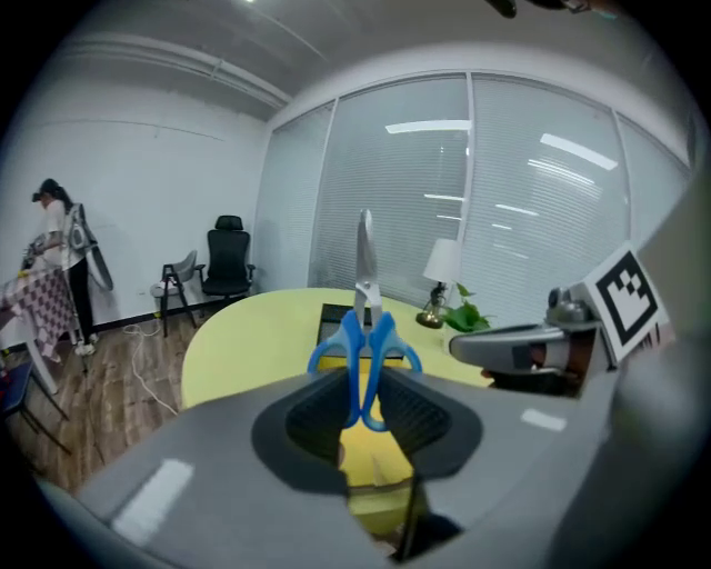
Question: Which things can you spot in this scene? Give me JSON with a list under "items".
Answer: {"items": ["scissors", "yellow table", "table lamp", "green plant", "office chair", "smaller chair", "person in a cap", "patterned tablecloth", "black and white square marker", "glass partition"]}

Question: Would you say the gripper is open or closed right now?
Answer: The gripper is closed on something it is holding.

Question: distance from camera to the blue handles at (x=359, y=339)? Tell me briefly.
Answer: 10.2 centimeters, roughly.

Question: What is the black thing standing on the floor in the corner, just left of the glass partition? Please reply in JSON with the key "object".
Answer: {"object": "office chair"}

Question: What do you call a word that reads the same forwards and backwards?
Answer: A palindrome

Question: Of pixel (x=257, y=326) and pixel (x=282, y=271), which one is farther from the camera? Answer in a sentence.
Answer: I think pixel (x=282, y=271).

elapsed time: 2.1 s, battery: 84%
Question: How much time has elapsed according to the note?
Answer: 2.1 s

